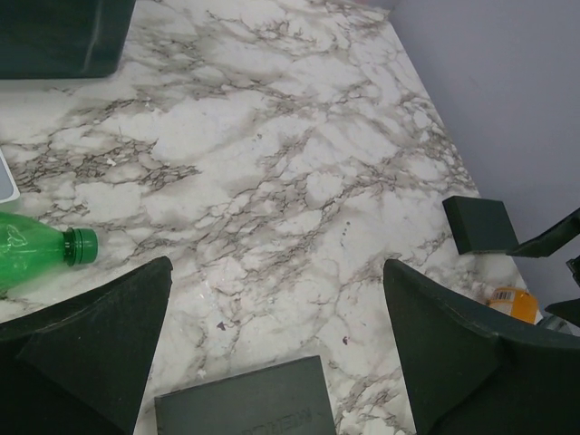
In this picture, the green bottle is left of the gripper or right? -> left
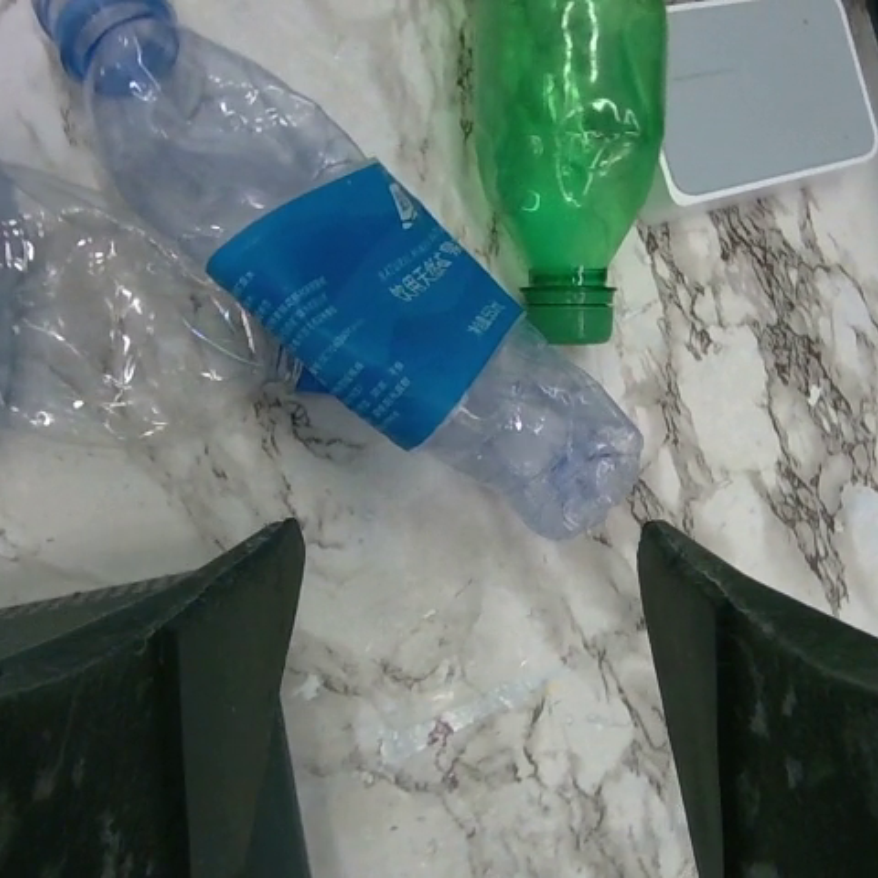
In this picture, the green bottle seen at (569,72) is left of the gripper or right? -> right
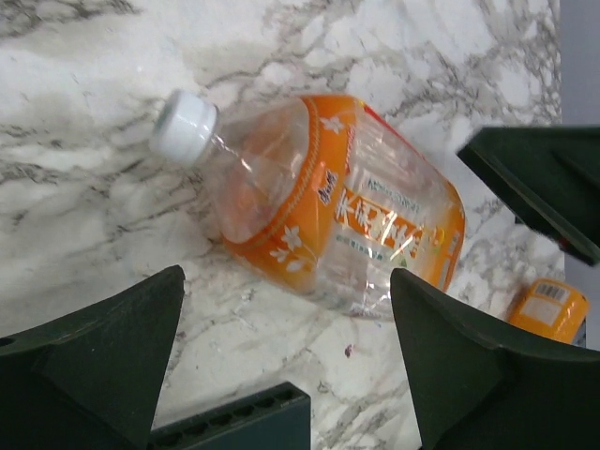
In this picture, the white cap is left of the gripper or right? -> left
